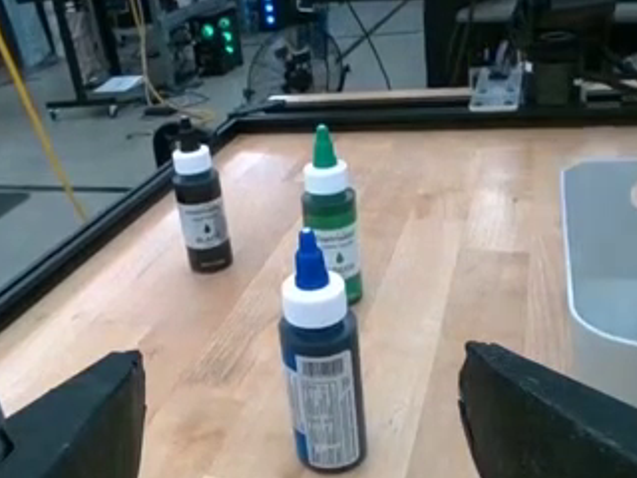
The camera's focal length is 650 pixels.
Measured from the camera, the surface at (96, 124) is 159.2 inches away.
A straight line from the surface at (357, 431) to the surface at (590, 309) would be 7.2 inches long.
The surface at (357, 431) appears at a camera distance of 11.9 inches.
